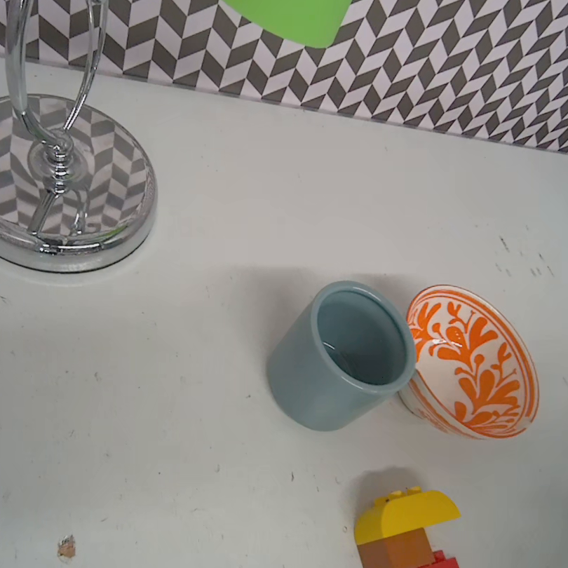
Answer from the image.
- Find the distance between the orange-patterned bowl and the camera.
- Seen from the camera, the orange-patterned bowl lies at a depth of 38.2 centimeters.
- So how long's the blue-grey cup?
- A ruler laid along the blue-grey cup would read about 9.8 centimeters.
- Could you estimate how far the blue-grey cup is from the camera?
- The distance between the lens and the blue-grey cup is 28.0 centimeters.
